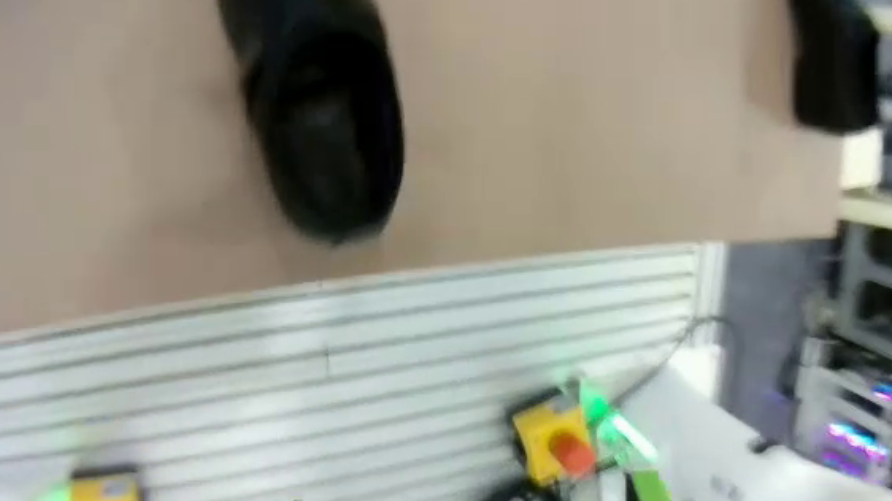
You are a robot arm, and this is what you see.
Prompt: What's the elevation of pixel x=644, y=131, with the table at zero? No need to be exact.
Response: Roughly 0 cm

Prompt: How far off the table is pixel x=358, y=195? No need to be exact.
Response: Roughly 7 cm

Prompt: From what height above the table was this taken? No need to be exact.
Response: Roughly 39 cm

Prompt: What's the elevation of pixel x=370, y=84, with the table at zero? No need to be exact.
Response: Roughly 8 cm

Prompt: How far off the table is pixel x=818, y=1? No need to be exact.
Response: Roughly 4 cm

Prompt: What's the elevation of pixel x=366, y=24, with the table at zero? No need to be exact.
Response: Roughly 10 cm

